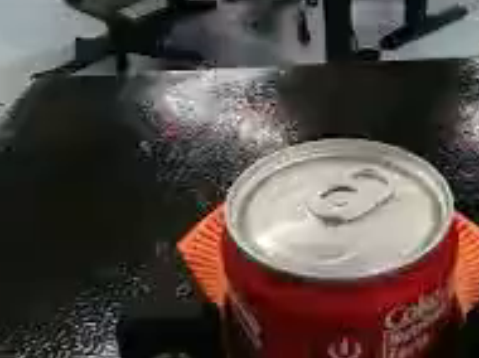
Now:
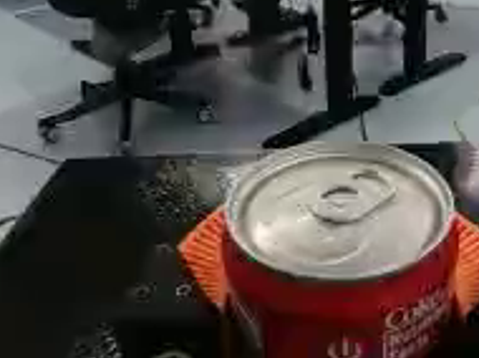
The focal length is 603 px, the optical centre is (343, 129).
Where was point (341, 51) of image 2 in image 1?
[340, 6]
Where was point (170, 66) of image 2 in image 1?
[165, 21]
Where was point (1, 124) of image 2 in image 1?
out of view
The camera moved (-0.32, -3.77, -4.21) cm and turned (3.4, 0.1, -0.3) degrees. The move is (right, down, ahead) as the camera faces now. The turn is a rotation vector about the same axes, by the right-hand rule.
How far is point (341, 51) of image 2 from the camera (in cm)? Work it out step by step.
In image 1: (340, 6)
Lens distortion: small
Without the rotation = (340, 6) rotated by (-3.4, -0.1, 0.3) degrees = (340, 43)
Shift in y = 43 − 51 = -8 px, too small to triangulate
Depth by eye ≈ 232.4 cm
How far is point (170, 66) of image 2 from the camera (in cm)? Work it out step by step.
In image 1: (165, 21)
Lens distortion: small
Without the rotation = (165, 21) rotated by (-3.4, -0.1, 0.3) degrees = (166, 57)
Shift in y = 57 − 66 = -9 px, too small to triangulate
Depth by eye ≈ 289.9 cm
